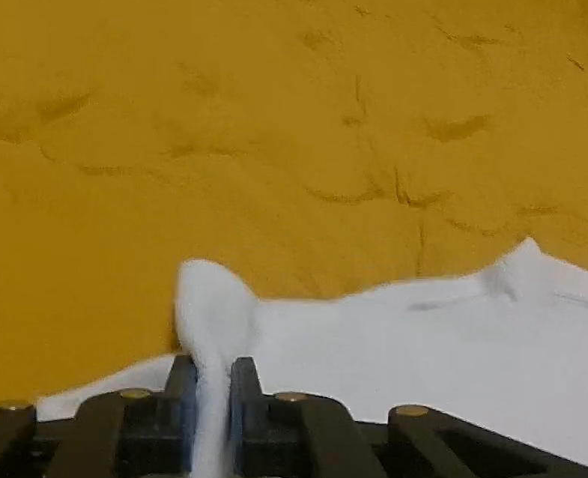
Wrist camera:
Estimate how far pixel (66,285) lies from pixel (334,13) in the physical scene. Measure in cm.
40.0 cm.
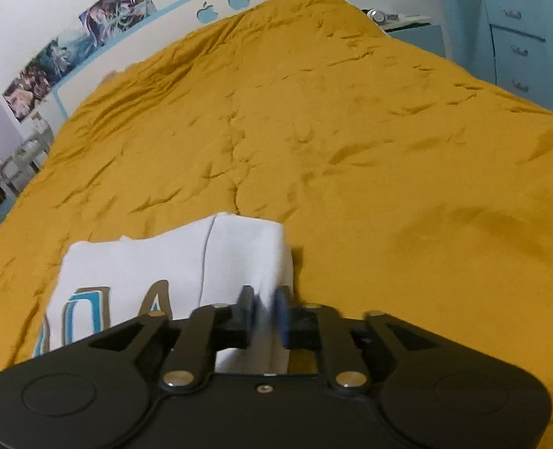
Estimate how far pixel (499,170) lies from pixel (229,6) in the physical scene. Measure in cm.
142.8 cm.
